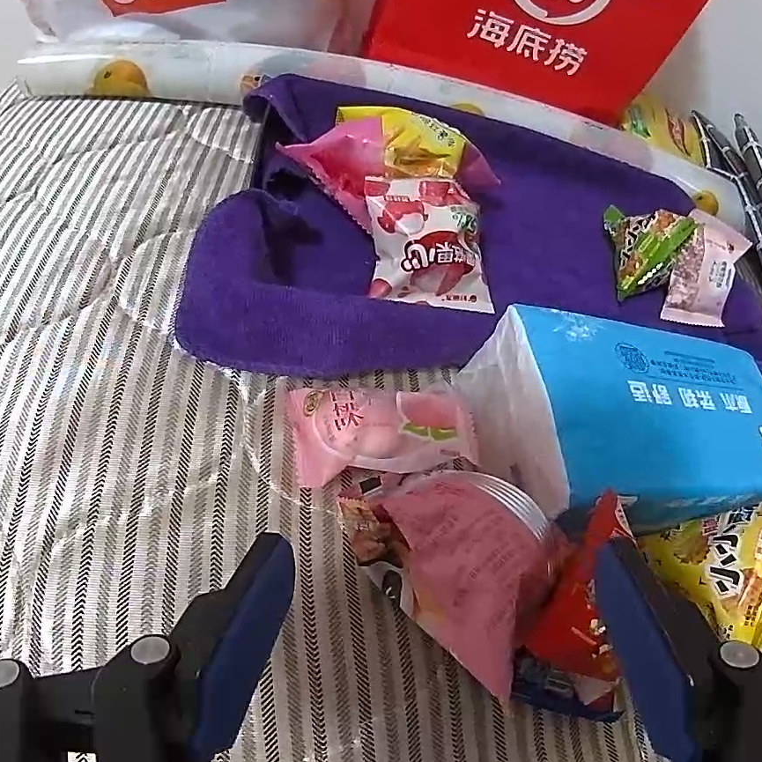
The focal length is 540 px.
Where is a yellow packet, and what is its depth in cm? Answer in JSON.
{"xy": [422, 149], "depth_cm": 24.8}
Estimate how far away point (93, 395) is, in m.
0.18
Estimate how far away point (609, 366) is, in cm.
20.3
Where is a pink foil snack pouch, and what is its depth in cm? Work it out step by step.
Location: (392, 431)
Opposite edges: (291, 440), (467, 411)
Size in the image = √((467 - 291)² + (440 - 411)²) = 178 px
Actual size ≈ 6.6 cm
Depth = focal length · actual size / size in the image = 540 · 6.6 / 178 = 20.0 cm
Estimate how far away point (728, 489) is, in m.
0.20
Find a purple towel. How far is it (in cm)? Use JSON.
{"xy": [275, 228], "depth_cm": 23.5}
